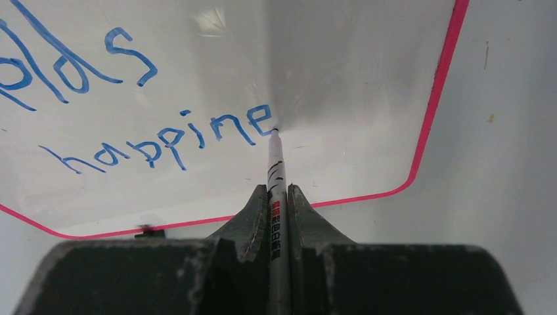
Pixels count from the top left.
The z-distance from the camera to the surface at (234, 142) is 7.6 inches.
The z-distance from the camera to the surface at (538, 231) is 10.7 inches.
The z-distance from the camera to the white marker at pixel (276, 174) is 5.6 inches.
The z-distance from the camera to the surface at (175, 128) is 7.2 inches.
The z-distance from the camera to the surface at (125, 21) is 5.1 inches.
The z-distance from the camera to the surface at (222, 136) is 7.5 inches.
